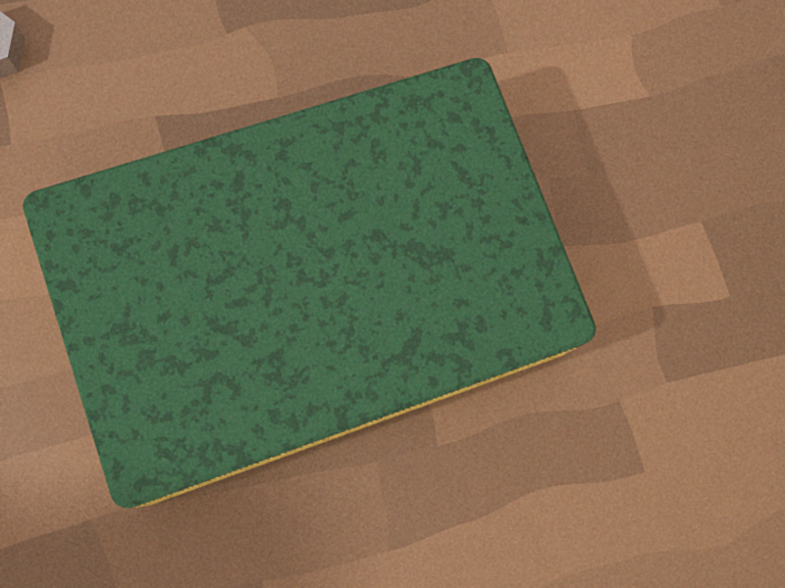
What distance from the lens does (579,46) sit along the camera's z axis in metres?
0.248

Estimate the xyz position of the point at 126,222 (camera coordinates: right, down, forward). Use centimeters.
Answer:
(-5.8, -1.5, 20.1)

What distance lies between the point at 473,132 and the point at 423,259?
3.2cm

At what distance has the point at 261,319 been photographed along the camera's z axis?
199 mm

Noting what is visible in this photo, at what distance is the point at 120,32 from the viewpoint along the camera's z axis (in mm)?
237

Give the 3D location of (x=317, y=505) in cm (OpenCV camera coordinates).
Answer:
(-1.8, 5.0, 21.7)

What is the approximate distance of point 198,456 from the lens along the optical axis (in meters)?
0.192

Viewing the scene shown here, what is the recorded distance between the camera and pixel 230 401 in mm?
195

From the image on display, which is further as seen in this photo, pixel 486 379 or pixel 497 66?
pixel 497 66

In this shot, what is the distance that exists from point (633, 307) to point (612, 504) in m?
0.049

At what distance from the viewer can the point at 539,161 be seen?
9.45 inches

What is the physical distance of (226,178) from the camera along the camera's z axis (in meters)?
0.205

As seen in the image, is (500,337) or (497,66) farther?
(497,66)

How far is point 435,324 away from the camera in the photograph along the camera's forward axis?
0.664ft

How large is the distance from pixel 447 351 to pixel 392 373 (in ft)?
0.043

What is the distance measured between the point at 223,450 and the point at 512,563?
7.5 cm

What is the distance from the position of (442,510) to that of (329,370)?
48 mm

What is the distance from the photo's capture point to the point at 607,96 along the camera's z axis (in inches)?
9.67

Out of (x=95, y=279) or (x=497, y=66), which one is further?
(x=497, y=66)

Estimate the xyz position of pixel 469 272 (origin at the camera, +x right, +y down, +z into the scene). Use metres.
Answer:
(0.017, -0.005, 0.206)

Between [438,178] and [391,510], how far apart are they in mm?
78
